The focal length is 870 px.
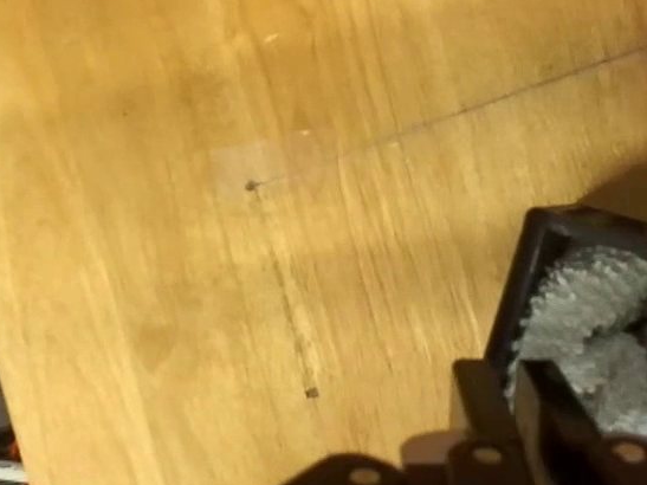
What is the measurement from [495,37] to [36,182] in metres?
0.20

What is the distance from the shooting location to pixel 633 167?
0.985 feet

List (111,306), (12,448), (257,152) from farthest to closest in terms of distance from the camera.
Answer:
(12,448) > (111,306) > (257,152)

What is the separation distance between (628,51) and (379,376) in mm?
149

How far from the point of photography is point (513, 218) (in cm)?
31.6

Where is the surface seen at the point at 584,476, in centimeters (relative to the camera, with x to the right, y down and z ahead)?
(4.0, 3.5, 12.8)

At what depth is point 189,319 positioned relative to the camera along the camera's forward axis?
36.4 centimetres

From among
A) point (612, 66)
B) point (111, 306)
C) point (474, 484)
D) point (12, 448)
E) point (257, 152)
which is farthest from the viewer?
point (12, 448)

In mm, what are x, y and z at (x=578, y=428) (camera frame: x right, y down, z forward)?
(41, 30, 137)

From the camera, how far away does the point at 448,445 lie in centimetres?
13.9

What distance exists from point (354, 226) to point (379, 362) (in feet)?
0.18

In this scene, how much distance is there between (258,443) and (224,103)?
0.14m

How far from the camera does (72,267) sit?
0.38 metres

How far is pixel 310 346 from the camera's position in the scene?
1.135 ft

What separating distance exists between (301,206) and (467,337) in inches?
3.26

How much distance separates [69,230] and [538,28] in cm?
21.2

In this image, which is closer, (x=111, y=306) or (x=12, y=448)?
(x=111, y=306)

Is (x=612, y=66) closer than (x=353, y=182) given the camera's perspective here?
Yes

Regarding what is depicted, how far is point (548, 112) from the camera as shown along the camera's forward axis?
12.17 inches

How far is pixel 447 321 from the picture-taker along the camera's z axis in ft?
1.07

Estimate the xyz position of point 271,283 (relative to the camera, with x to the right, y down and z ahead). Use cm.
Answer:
(-2.1, 1.7, 35.0)

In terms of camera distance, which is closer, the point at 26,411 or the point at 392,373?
the point at 392,373

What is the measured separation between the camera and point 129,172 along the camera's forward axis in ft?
1.21
